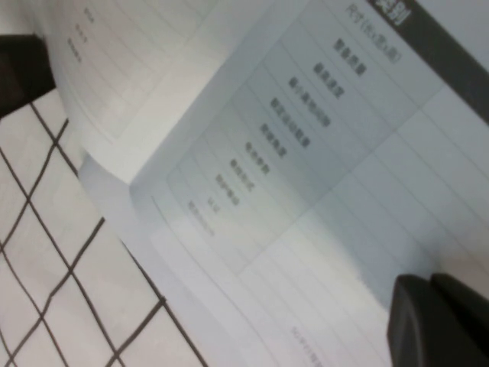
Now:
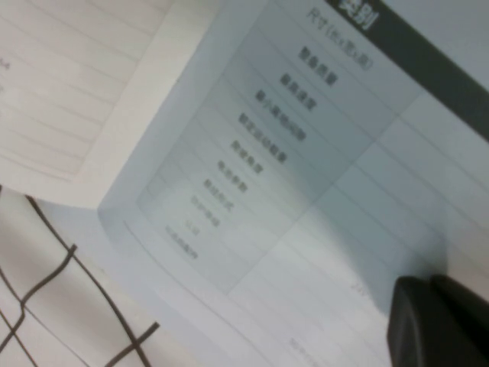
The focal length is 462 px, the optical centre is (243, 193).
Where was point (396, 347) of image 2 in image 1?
on the gripper
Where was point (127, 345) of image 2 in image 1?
out of view
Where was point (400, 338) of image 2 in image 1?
on the gripper
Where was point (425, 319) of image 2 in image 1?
on the gripper
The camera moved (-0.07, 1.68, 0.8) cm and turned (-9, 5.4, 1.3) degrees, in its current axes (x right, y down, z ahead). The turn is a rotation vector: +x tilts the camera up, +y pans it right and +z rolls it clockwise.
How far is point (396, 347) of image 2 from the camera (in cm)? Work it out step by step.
Same point in image 1: it moves with the camera, so can't triangulate
Estimated depth ≈ 11.4 cm
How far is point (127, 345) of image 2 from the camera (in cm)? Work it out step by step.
Same point in image 1: out of view, so can't triangulate
Estimated depth ≈ 19.0 cm
